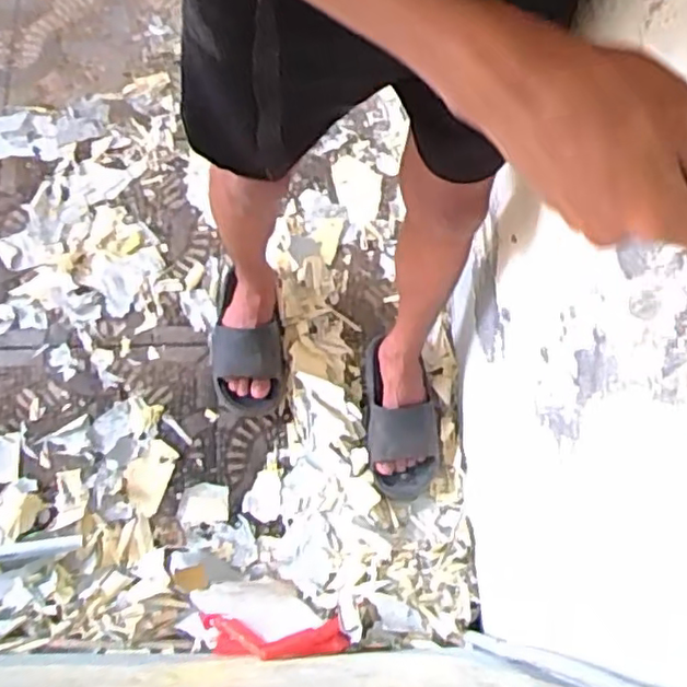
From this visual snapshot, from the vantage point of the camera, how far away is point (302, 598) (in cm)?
103.2

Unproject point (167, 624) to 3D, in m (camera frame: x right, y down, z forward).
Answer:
(-0.249, 0.399, 1.025)

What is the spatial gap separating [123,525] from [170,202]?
1.812 ft

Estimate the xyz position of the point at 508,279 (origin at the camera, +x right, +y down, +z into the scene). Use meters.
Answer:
(0.199, -0.077, 0.871)

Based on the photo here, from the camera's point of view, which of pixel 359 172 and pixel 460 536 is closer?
pixel 460 536

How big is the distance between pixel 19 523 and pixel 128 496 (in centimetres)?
16.6

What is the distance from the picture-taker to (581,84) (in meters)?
0.283

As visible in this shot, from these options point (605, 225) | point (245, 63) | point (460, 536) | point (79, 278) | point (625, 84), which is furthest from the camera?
point (79, 278)

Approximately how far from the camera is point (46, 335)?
1.190m

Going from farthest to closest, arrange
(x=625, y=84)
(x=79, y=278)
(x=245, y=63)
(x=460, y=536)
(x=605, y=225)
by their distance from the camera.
1. (x=79, y=278)
2. (x=460, y=536)
3. (x=245, y=63)
4. (x=605, y=225)
5. (x=625, y=84)

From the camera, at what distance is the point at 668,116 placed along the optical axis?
0.914 ft

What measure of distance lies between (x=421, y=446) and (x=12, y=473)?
2.115 feet

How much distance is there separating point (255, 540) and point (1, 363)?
1.673ft

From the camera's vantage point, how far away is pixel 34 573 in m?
1.074

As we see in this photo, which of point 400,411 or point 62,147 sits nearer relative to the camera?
point 400,411

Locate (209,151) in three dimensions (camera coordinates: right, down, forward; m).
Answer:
(-0.132, -0.189, 0.711)

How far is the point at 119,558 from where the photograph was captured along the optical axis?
1.091 m

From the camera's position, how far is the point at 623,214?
0.301m

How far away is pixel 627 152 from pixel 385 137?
1.078m

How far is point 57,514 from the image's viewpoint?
1110 mm

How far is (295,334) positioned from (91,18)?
2.385ft

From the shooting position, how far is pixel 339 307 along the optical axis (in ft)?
4.022

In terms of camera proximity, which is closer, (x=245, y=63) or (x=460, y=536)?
(x=245, y=63)
